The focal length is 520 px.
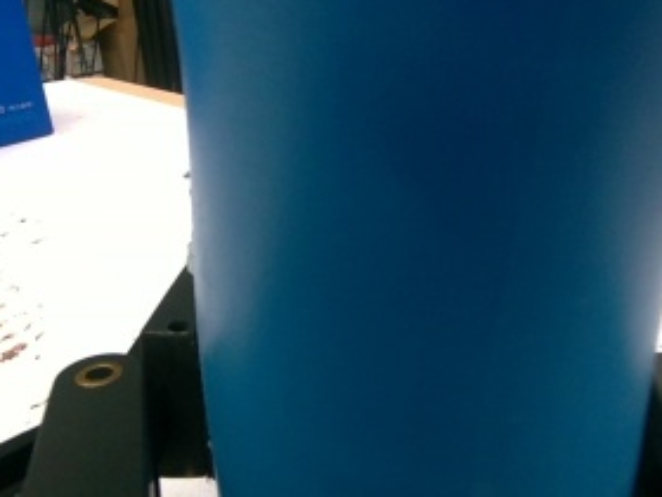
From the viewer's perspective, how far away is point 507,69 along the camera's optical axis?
39 mm

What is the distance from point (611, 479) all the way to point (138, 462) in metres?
0.06

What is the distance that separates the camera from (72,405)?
6.7cm

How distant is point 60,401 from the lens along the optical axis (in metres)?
0.07

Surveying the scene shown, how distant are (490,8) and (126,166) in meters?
0.36

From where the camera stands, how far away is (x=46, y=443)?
6.0cm

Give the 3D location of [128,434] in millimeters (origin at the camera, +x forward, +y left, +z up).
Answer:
(62, 25, -23)

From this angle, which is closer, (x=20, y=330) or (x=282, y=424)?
(x=282, y=424)

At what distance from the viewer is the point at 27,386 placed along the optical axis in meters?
0.17

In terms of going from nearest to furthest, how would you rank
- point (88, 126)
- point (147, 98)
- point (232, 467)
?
point (232, 467)
point (88, 126)
point (147, 98)

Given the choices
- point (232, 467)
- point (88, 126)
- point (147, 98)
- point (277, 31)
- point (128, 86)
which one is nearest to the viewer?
point (277, 31)

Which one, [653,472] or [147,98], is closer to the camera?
[653,472]

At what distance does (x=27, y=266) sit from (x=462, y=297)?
0.833 feet

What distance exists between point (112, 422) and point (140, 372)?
11mm

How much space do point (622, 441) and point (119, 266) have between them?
0.23 metres

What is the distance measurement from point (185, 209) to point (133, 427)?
248mm

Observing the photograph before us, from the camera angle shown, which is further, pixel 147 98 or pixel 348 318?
pixel 147 98

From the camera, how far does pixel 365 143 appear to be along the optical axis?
42mm

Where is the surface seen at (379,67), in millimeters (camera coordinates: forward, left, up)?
(40, -4, 14)

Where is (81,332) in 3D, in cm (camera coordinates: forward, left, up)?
(20.0, 9.9, -3.3)

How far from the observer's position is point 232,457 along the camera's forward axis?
65mm

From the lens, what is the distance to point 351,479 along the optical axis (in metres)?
0.06

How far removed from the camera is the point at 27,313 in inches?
8.29
